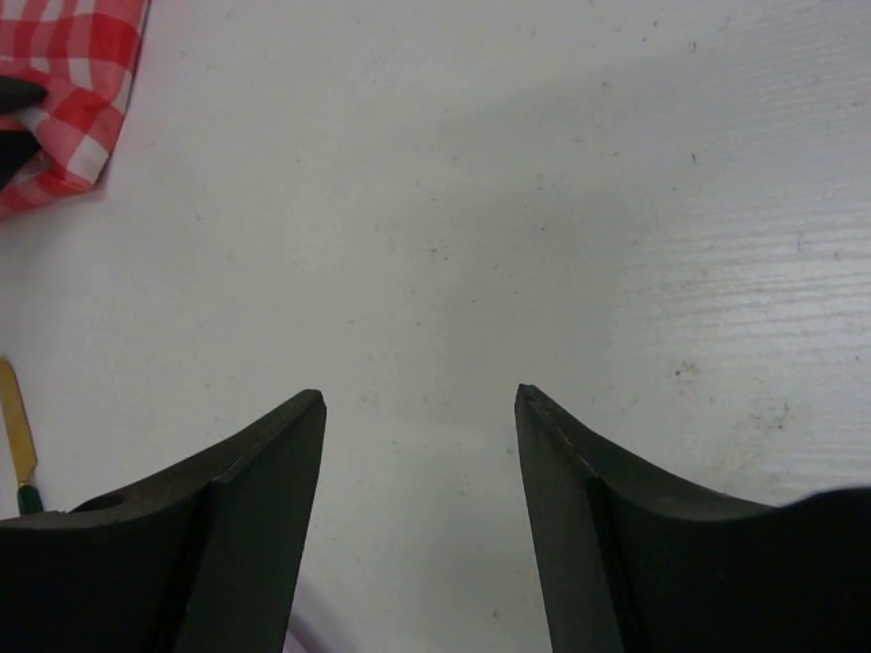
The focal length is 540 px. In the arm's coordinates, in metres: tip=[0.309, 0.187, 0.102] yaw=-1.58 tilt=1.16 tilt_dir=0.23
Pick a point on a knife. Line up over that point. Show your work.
Knife: at (19, 436)
Spot straight below the gripper: (515, 414)
Offset right in the image ~ -0.378 m
Offset up in the image ~ -0.001 m
Image right, in the arm's axes = (cos(yaw), sin(yaw)) = (cos(-1.58), sin(-1.58)) = (-0.009, -1.000)
Image up, in the arm's axes = (-sin(yaw), cos(yaw)) = (1.000, -0.009)
Move = offset right * image right + offset up * image up = -0.378 * (-0.009, -1.000) + (-0.001) * (1.000, -0.009) = (0.002, 0.378) m
Target = tip + move = (0.309, 0.187) + (0.002, 0.378) = (0.311, 0.565) m
Distance to move = sqrt(0.002**2 + 0.378**2) = 0.378 m
Lined up to begin with (within 0.02 m)? 0.378 >= 0.02, so no
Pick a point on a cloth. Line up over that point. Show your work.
Cloth: at (71, 46)
Spot straight below the gripper: (515, 414)
Offset right in the image ~ -0.298 m
Offset up in the image ~ 0.263 m
Image right, in the arm's axes = (cos(yaw), sin(yaw)) = (cos(-1.58), sin(-1.58)) = (-0.009, -1.000)
Image up, in the arm's axes = (-sin(yaw), cos(yaw)) = (1.000, -0.009)
Move = offset right * image right + offset up * image up = -0.298 * (-0.009, -1.000) + 0.263 * (1.000, -0.009) = (0.266, 0.296) m
Target = tip + move = (0.309, 0.187) + (0.266, 0.296) = (0.575, 0.483) m
Distance to move = sqrt(0.266**2 + 0.296**2) = 0.398 m
Lined up to begin with (within 0.02 m)? 0.398 >= 0.02, so no
